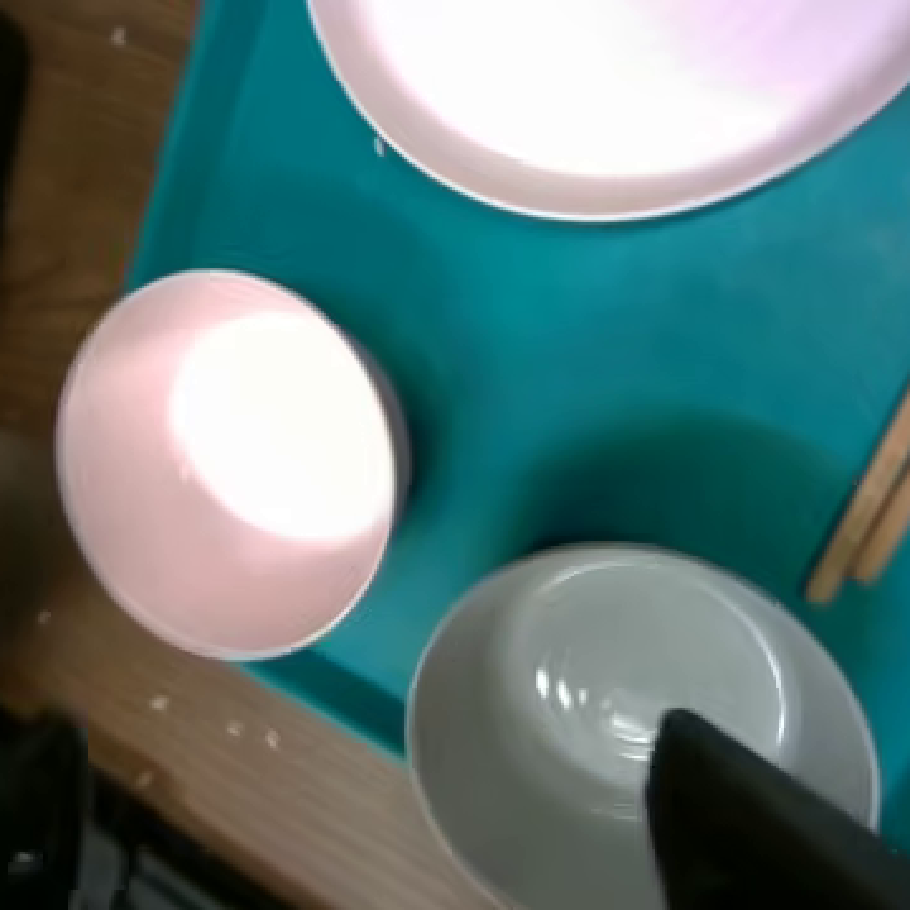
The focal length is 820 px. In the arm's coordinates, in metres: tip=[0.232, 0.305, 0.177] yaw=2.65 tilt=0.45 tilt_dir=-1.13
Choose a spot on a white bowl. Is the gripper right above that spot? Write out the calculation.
White bowl: at (638, 709)
Spot straight below the gripper: (573, 478)
Offset right in the image ~ 0.024 m
Offset up in the image ~ -0.070 m
Image right, in the arm's axes = (cos(yaw), sin(yaw)) = (cos(2.65), sin(2.65)) = (-0.882, 0.472)
Image up, in the arm's axes = (-sin(yaw), cos(yaw)) = (-0.472, -0.882)
Move = offset right * image right + offset up * image up = 0.024 * (-0.882, 0.472) + (-0.070) * (-0.472, -0.882) = (0.012, 0.073) m
New position = tip + move = (0.232, 0.305) + (0.012, 0.073) = (0.244, 0.378) m
Distance to move = sqrt(0.012**2 + 0.073**2) = 0.074 m
Lined up (within 0.02 m)? 0.074 >= 0.02, so no
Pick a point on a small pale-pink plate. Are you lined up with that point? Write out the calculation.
Small pale-pink plate: at (231, 456)
Spot straight below the gripper: (573, 478)
Offset right in the image ~ -0.122 m
Offset up in the image ~ -0.001 m
Image right, in the arm's axes = (cos(yaw), sin(yaw)) = (cos(2.65), sin(2.65)) = (-0.882, 0.472)
Image up, in the arm's axes = (-sin(yaw), cos(yaw)) = (-0.472, -0.882)
Move = offset right * image right + offset up * image up = -0.122 * (-0.882, 0.472) + (-0.001) * (-0.472, -0.882) = (0.108, -0.057) m
New position = tip + move = (0.232, 0.305) + (0.108, -0.057) = (0.340, 0.248) m
Distance to move = sqrt(0.108**2 + (-0.057)**2) = 0.122 m
Lined up (within 0.02 m)? 0.122 >= 0.02, so no
